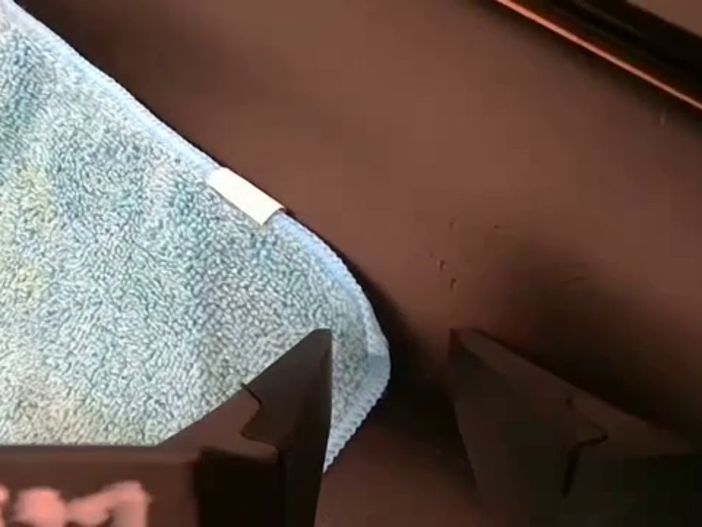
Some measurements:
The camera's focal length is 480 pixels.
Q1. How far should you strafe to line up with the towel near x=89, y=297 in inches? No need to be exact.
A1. left by 3

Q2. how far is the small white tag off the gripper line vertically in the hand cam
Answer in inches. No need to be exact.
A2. up by 1

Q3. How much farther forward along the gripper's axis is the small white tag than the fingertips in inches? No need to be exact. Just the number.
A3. 1

